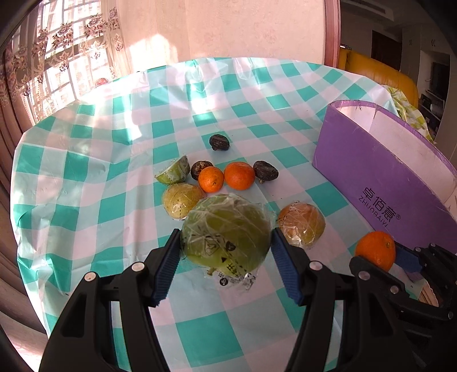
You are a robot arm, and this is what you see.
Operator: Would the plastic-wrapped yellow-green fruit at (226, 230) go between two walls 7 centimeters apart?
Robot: yes
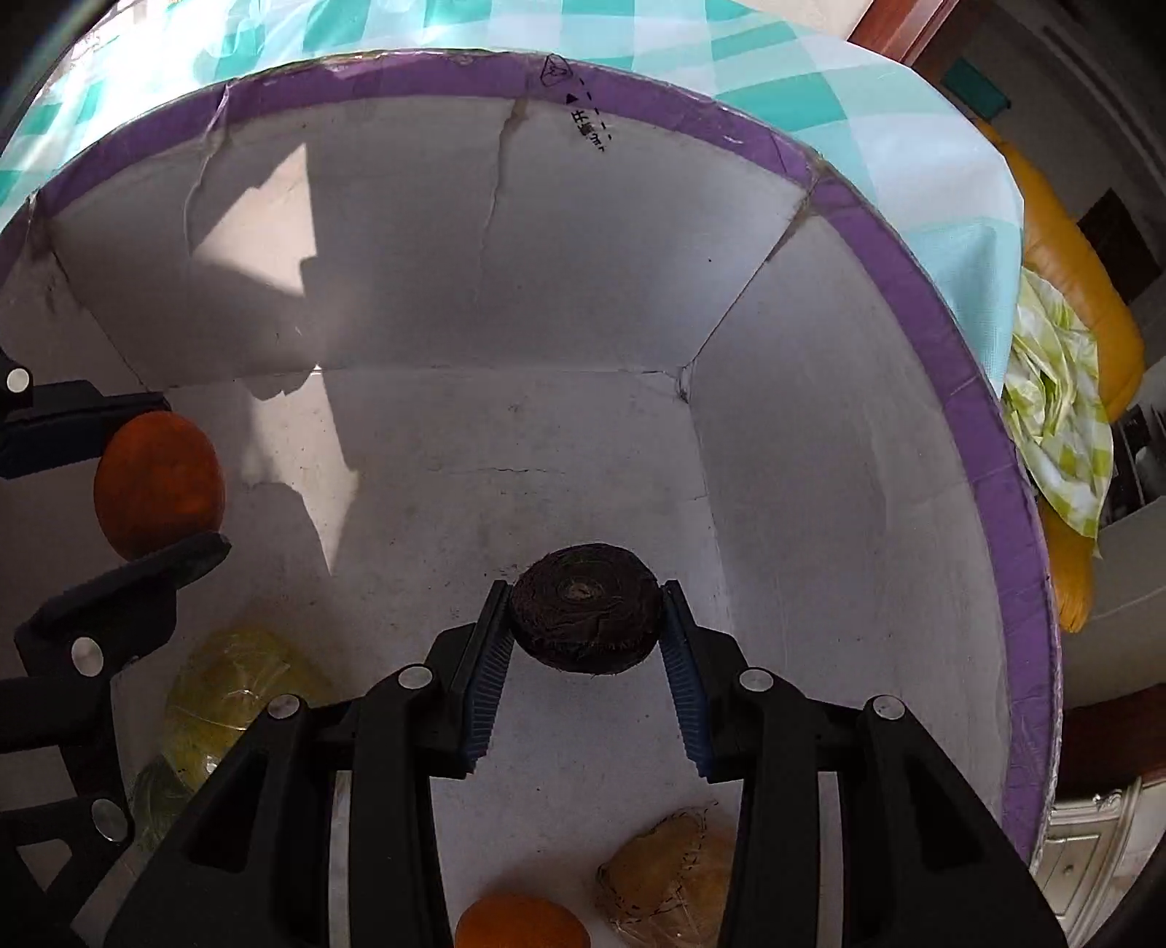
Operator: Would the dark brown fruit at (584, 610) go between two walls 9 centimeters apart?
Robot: yes
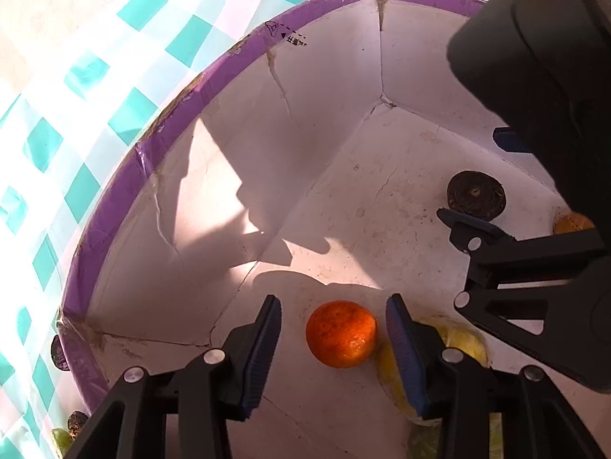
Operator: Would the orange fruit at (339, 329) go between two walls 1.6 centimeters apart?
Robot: no
